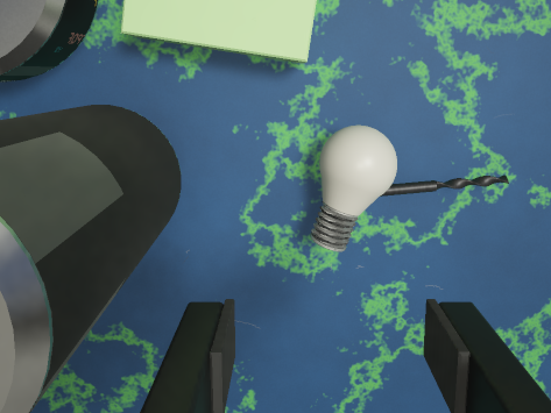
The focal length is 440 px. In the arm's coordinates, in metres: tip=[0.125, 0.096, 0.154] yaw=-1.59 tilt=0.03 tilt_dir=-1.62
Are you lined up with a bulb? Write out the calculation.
Bulb: pixel (351, 182)
Going straight down, the gripper lands at: (304, 206)
Gap right in the image ≈ 0.016 m
Gap up in the image ≈ 0.019 m
Image right, in the arm's axes = (cos(yaw), sin(yaw)) = (cos(-1.59), sin(-1.59)) = (-0.019, -1.000)
Image up, in the arm's axes = (-sin(yaw), cos(yaw)) = (1.000, -0.019)
Move = gap right × image right + gap up × image up = 0.016 × (-0.019, -1.000) + 0.019 × (1.000, -0.019) = (0.019, -0.016) m
New position = tip + move = (0.125, 0.096) + (0.019, -0.016) = (0.144, 0.080) m
Length of the move = √(0.019² + (-0.016)²) = 0.025 m
Lined up (within 0.02 m)? 0.025 ≥ 0.02, so no
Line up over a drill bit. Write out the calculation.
Drill bit: pixel (438, 185)
Going straight down, the gripper lands at: (304, 206)
Gap right in the image ≈ 0.061 m
Gap up in the image ≈ 0.011 m
Image right, in the arm's axes = (cos(yaw), sin(yaw)) = (cos(-1.59), sin(-1.59)) = (-0.019, -1.000)
Image up, in the arm's axes = (-sin(yaw), cos(yaw)) = (1.000, -0.019)
Move = gap right × image right + gap up × image up = 0.061 × (-0.019, -1.000) + 0.011 × (1.000, -0.019) = (0.010, -0.061) m
New position = tip + move = (0.125, 0.096) + (0.010, -0.061) = (0.135, 0.035) m
Length of the move = √(0.010² + (-0.061)²) = 0.062 m
Lined up before the move (within 0.02 m)? 0.062 ≥ 0.02, so no
